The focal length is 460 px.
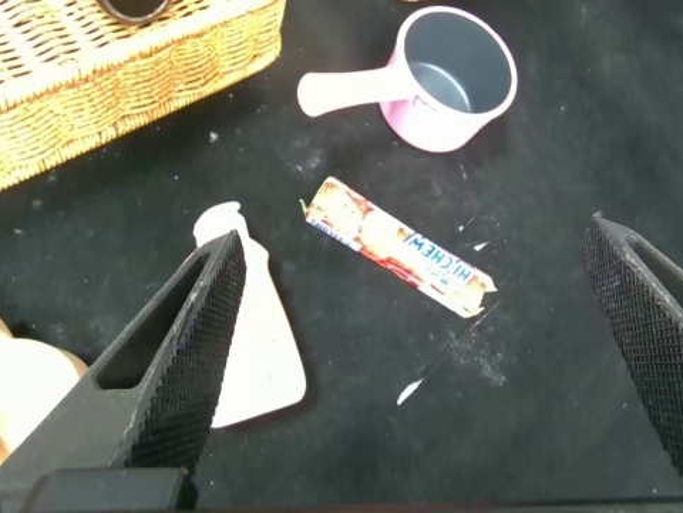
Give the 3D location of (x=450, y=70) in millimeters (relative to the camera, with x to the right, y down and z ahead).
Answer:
(84, -143, 346)

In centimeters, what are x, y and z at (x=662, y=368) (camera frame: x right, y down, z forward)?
(6.4, 2.2, 8.6)

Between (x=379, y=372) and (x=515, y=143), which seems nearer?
(x=379, y=372)

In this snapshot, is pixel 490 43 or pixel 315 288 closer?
pixel 315 288

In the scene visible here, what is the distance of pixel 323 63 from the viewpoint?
335 millimetres

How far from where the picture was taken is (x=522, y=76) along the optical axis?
386mm

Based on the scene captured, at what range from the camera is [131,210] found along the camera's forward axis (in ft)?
0.89

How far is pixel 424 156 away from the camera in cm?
33.4

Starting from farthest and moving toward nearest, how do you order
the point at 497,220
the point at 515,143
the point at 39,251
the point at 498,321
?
the point at 515,143
the point at 497,220
the point at 498,321
the point at 39,251

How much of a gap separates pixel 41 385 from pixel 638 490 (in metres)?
0.36

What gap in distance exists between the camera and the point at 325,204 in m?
0.28

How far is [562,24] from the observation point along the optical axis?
0.42m

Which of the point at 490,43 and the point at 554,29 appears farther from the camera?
the point at 554,29

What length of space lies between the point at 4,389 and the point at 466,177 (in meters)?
0.30

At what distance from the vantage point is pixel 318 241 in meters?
0.29

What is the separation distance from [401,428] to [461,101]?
241 mm

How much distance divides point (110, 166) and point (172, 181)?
35mm

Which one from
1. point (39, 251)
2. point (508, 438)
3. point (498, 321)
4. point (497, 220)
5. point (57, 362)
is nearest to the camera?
point (57, 362)

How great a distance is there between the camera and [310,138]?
31.4cm

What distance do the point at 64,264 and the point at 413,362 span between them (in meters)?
0.20

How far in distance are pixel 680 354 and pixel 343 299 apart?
21.4 cm

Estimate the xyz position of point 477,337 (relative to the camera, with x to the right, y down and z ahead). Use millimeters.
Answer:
(91, 54, 300)

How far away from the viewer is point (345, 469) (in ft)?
0.83
